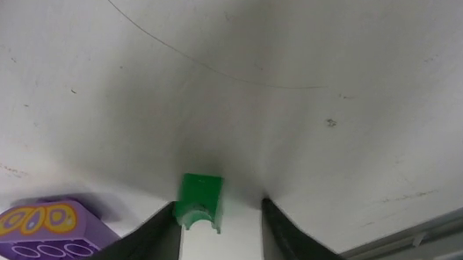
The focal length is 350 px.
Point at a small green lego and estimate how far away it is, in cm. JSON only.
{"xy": [199, 203], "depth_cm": 12.9}
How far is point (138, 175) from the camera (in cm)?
13.9
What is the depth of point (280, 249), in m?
0.091
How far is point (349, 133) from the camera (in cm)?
10.7
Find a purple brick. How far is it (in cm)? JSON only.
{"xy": [46, 231], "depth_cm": 14.9}
